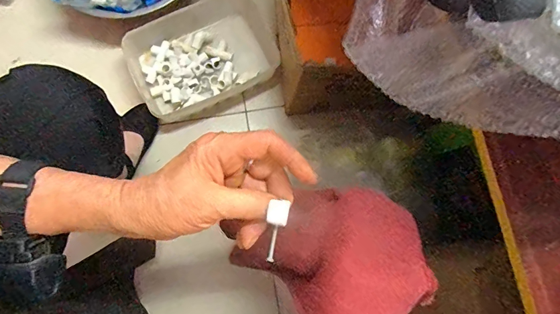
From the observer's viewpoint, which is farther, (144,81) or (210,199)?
(144,81)

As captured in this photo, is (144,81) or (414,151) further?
(144,81)

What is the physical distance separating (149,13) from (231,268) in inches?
21.22

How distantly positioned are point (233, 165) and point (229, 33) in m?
0.673

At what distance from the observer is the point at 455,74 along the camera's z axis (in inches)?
8.77

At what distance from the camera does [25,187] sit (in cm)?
25.7

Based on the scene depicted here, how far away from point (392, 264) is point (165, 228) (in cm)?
15.3

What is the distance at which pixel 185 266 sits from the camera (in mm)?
741

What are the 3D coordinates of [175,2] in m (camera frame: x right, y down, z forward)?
(-0.217, -0.319, 0.739)

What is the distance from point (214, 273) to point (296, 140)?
31.0 cm

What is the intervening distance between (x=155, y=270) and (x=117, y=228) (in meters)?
0.511

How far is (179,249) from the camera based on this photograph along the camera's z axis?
0.737 metres

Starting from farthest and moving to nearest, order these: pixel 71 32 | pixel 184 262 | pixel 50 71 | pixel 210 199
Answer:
pixel 71 32 → pixel 184 262 → pixel 50 71 → pixel 210 199

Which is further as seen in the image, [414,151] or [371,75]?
[414,151]

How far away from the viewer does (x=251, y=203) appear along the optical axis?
0.843 ft

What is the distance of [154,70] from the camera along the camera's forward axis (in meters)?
0.781

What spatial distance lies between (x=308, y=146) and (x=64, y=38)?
628 mm

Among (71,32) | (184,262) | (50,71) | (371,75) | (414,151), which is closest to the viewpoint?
(371,75)

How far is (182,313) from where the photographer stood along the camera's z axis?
28.72 inches

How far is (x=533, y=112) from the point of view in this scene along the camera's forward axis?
22.0 centimetres

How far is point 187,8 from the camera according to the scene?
751mm

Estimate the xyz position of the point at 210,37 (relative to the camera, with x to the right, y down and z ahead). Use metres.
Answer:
(-0.158, -0.269, 0.814)

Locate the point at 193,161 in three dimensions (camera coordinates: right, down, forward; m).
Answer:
(-0.060, 0.003, 0.252)
